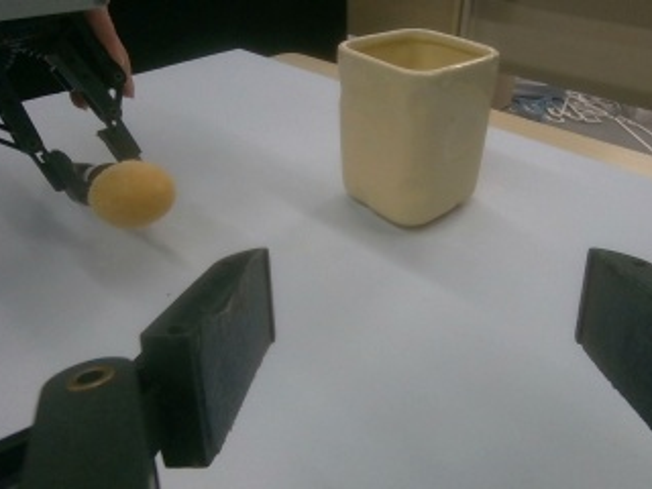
Question: Planning a pinch grasp: is the cup at (390, 153) narrower than the 6.1 cm finger gap?
Answer: no

Question: Work out how long the cup at (390, 153) is. Use cm.
Answer: 13.9 cm

Question: Depth to the cup at (390, 153), please. Use cm.
Answer: 27.7 cm

